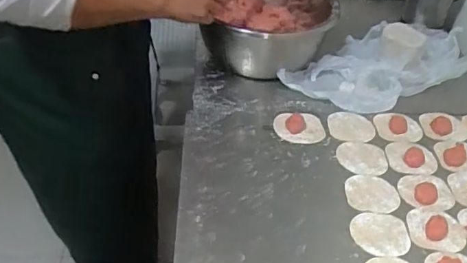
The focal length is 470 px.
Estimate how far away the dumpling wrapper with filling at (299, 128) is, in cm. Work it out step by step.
Edges: (272, 126), (324, 130)
True size ≈ 9.2 cm
Apparent size = √((324 - 272)² + (130 - 126)²) = 52 px
Depth = focal length × true size / apparent size = 470 × 9.2 / 52 = 83.2 cm
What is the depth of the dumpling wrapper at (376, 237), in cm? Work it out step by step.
Edges: (350, 234), (408, 234)
True size ≈ 8.5 cm
Apparent size = 408 - 350 = 58 px
Depth = focal length × true size / apparent size = 470 × 8.5 / 58 = 68.9 cm
